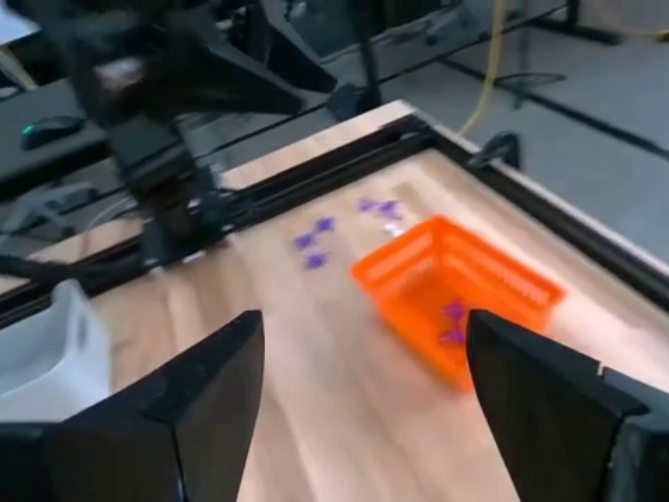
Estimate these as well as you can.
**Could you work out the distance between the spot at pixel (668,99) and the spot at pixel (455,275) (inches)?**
The distance is about 87.9 inches.

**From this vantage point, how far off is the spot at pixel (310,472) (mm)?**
The depth is 348 millimetres.

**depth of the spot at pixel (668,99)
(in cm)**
Looks like 204.5 centimetres.

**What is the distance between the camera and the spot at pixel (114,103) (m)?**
Somewhere near 0.238 metres.

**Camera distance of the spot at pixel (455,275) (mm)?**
The spot at pixel (455,275) sits about 453 millimetres away.

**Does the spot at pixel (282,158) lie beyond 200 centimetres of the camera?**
no

